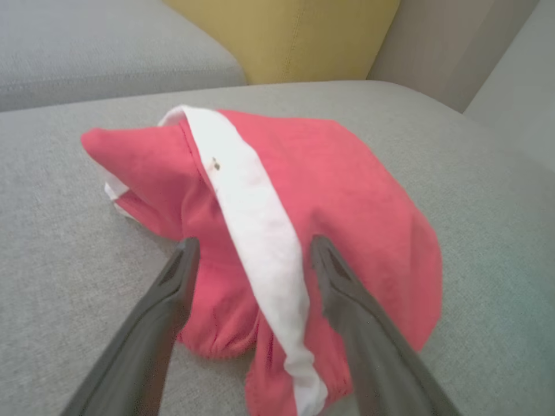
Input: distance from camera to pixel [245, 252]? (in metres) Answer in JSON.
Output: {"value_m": 0.102}
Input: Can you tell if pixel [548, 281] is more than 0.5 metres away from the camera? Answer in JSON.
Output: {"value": false}
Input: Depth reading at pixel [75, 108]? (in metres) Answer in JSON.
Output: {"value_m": 0.284}
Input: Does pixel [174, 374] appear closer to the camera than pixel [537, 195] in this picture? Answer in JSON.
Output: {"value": true}
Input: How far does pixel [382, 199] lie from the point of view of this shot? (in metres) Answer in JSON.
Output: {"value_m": 0.140}
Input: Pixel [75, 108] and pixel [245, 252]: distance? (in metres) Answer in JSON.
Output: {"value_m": 0.299}
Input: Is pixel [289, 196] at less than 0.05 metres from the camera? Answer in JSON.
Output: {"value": false}
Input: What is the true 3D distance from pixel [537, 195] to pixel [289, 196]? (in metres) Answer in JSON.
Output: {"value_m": 0.430}
